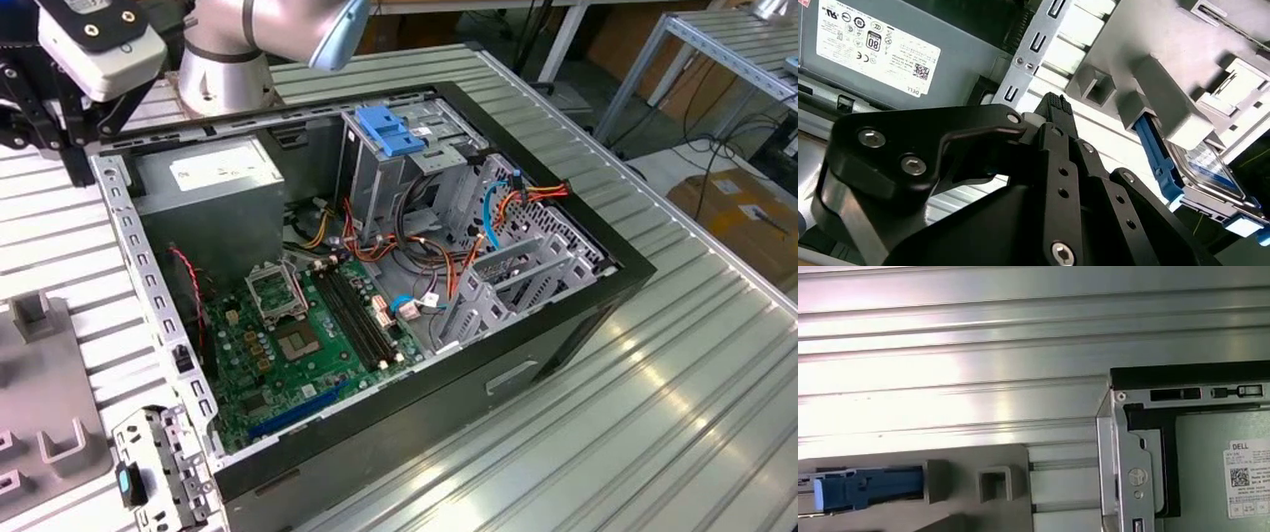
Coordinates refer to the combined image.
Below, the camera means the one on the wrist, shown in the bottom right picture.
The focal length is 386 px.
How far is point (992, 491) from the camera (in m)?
0.345
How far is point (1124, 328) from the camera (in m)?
0.377
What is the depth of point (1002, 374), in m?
0.372
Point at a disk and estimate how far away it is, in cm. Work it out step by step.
Pixel: (866, 490)
Edges: (867, 469), (870, 505)
Apparent size = √((870 − 867)² + (505 − 469)²) = 36 px
Physical size ≈ 2.4 cm
Depth = focal length × physical size / apparent size = 386 × 2.4 / 36 = 25.7 cm
